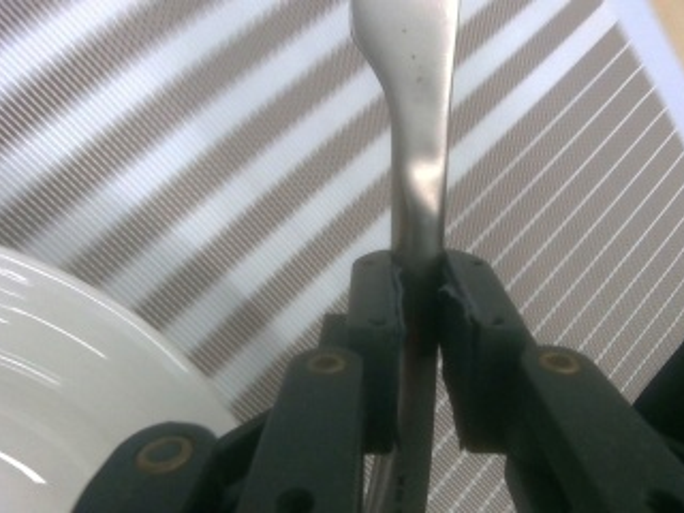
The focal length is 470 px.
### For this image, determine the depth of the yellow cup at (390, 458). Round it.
I can't spot any yellow cup.

